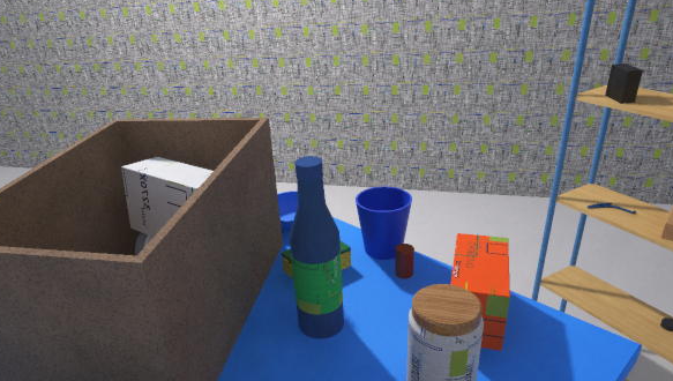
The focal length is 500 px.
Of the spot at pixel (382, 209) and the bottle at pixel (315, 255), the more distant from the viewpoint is the spot at pixel (382, 209).
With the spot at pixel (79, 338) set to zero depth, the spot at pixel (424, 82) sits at 2274 millimetres.
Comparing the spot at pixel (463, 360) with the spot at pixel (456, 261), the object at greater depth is the spot at pixel (456, 261).
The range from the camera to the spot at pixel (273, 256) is 777 millimetres.
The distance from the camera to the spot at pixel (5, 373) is 511 millimetres.
